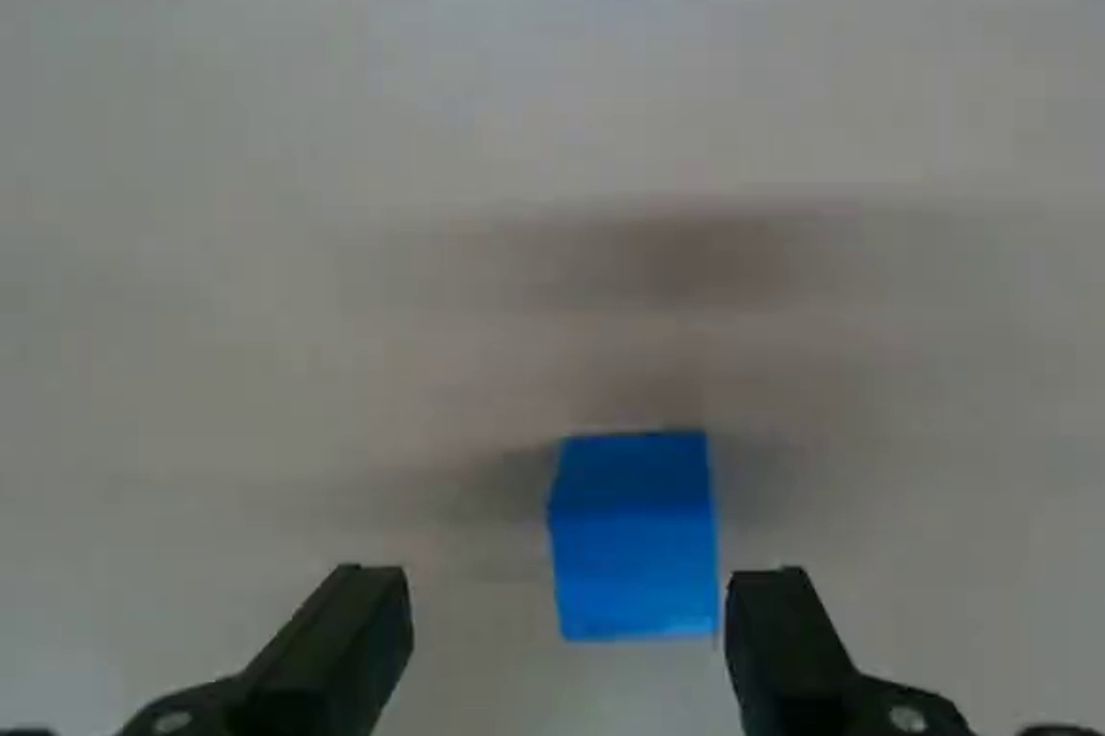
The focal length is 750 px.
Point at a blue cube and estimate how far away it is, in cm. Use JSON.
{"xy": [635, 521], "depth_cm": 21.4}
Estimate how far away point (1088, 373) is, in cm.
24.6
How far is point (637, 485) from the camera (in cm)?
22.6
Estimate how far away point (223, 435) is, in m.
0.263
